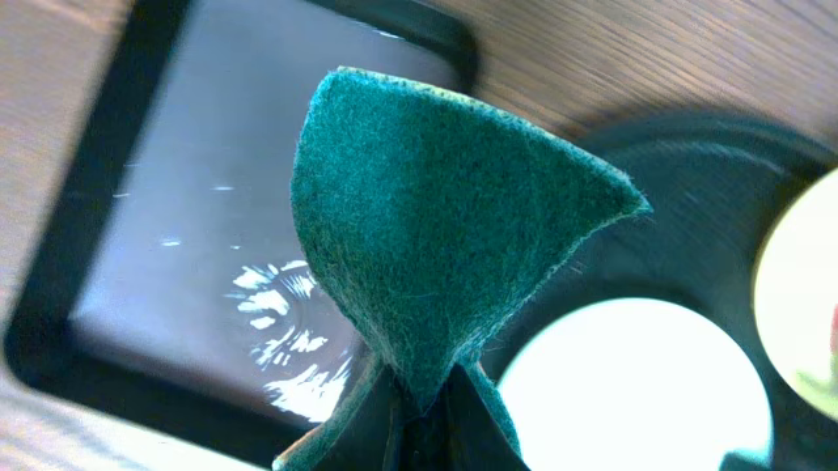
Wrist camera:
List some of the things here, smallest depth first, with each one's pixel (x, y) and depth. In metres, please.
black plastic tray: [41, 349], 0.241 m
white round plate: [619, 383], 0.280 m
dark round tray: [716, 185], 0.281 m
white round plate: [796, 279], 0.284 m

